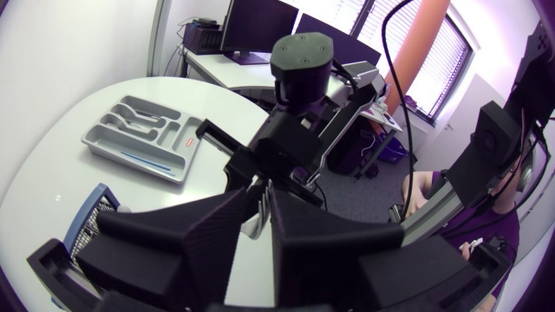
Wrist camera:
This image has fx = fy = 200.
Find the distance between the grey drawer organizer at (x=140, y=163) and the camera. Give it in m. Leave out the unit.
0.429
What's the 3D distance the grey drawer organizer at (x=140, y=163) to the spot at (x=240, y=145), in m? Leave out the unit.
0.385
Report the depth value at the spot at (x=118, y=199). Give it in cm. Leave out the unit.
37.1
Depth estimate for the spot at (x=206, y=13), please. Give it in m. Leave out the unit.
1.647
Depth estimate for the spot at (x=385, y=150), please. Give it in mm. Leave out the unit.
2363
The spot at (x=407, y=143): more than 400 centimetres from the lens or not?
No
